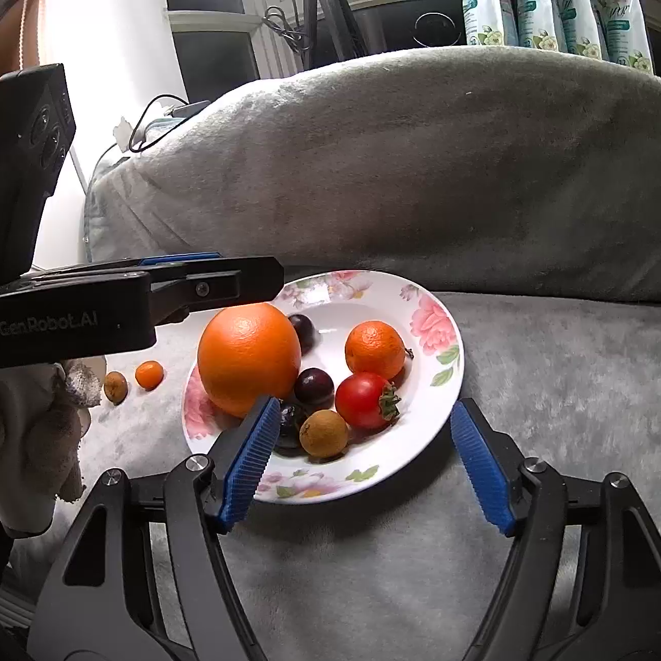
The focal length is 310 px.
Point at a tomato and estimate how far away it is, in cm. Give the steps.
Pixel: (365, 395)
Endpoints: (335, 397), (396, 404)
Span in the image = √((396 − 335)² + (404 − 397)²) = 61 px
Actual span ≈ 3.2 cm
Depth = focal length × actual span / span in the image = 310 × 3.2 / 61 = 16.3 cm
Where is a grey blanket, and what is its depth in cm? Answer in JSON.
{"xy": [393, 570], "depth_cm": 10.7}
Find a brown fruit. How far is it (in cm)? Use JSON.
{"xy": [323, 434], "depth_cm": 14.6}
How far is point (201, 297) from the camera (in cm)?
9.7
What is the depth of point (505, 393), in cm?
16.9
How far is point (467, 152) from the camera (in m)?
0.176
